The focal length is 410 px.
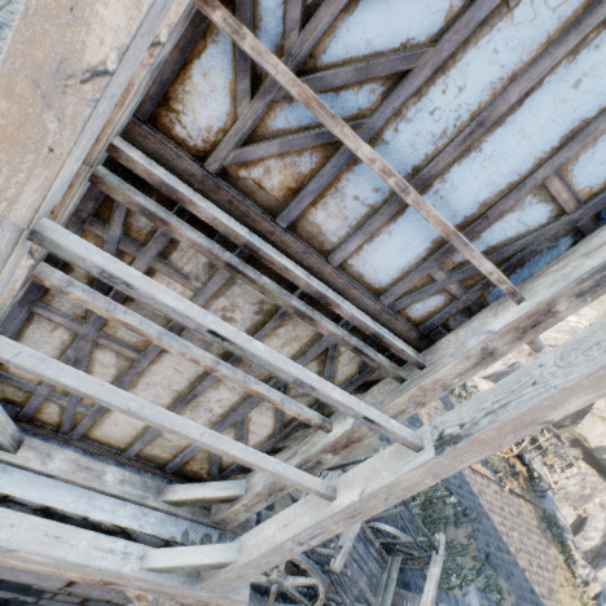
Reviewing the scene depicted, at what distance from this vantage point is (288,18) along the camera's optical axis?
6.48 feet

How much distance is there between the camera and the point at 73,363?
137 inches

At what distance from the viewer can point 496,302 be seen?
2888mm

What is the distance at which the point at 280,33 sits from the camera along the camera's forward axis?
204cm

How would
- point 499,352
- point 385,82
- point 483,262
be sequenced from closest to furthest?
point 385,82 → point 483,262 → point 499,352

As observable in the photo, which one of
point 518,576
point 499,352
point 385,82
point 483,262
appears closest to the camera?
point 385,82

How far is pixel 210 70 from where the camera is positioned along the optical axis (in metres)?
2.15

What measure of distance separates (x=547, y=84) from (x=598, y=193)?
32.8 inches

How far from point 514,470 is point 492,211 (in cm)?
1372

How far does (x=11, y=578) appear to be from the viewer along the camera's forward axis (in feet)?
14.0

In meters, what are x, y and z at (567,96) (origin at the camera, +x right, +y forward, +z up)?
(1.46, 2.17, 1.14)

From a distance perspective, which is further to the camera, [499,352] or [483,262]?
[499,352]

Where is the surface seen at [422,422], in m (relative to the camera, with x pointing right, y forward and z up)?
(3.36, 11.27, -3.33)

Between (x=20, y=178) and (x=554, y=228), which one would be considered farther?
(x=554, y=228)

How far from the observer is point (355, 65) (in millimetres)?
2106

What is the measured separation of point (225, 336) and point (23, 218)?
3.09 feet

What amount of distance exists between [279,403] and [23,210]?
228cm

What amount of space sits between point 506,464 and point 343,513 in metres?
12.9

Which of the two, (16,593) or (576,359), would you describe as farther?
(16,593)

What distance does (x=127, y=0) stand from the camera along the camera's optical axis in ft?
3.87

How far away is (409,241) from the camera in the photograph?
275 cm

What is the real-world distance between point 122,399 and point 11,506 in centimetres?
209

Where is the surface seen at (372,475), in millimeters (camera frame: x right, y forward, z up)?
(514, 2971, -1253)
